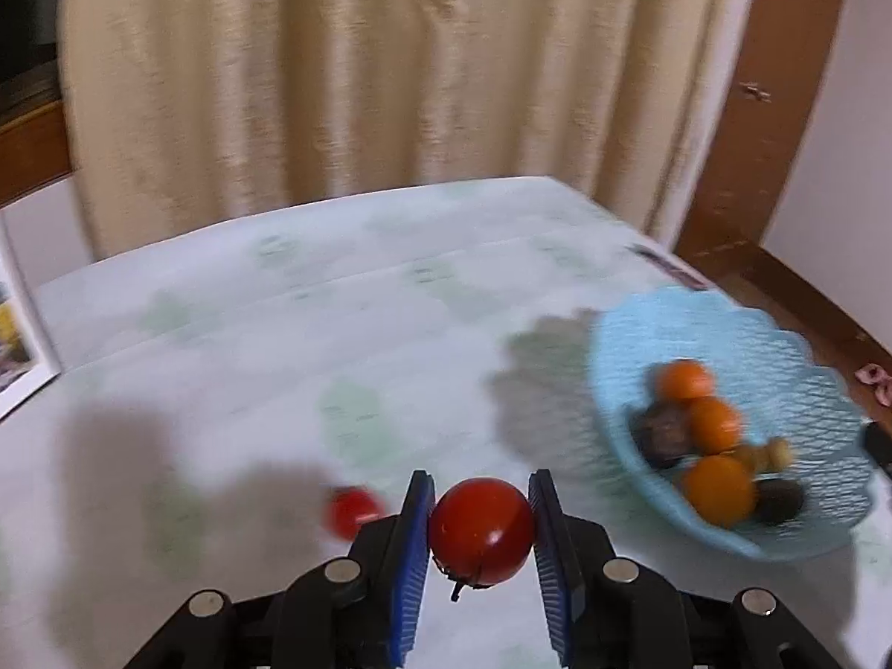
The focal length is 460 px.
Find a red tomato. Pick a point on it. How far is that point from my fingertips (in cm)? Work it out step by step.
Where the fingertips would meet: at (480, 486), depth ≈ 13.1 cm
Red tomato: at (483, 531), depth ≈ 9.6 cm
Ahead = object depth - fingertip depth = 9.6 - 13.1 = -3.5 cm
Right of the fingertips ≈ 0.1 cm
Down from the fingertips ≈ 0.1 cm
Total distance = sqrt(ahead^2 + right^2 + down^2) = sqrt((-3.5)^2 + 0.1^2 + 0.1^2) = 3.5 cm
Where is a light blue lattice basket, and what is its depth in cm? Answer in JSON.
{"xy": [814, 382], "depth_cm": 27.8}
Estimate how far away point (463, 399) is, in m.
0.284
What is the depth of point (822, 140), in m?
1.577
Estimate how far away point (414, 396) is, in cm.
27.9
